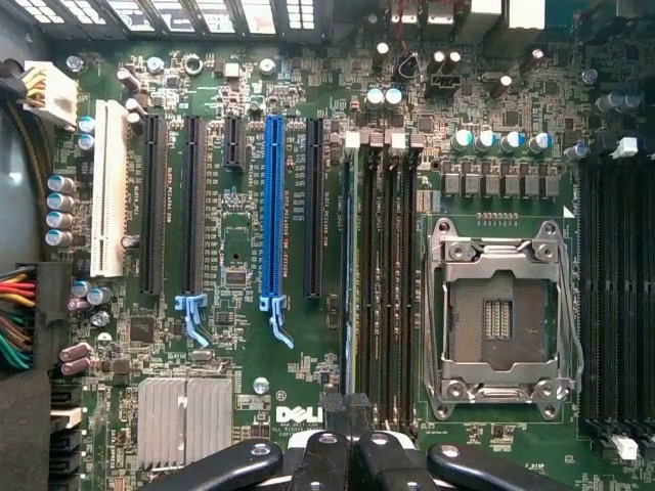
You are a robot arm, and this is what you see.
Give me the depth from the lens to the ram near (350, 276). 19.1 centimetres
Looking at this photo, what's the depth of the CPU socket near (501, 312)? 20.8 centimetres
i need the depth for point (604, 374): 20.5 centimetres
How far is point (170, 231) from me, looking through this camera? 20.7 centimetres
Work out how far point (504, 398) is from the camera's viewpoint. 20.3 centimetres
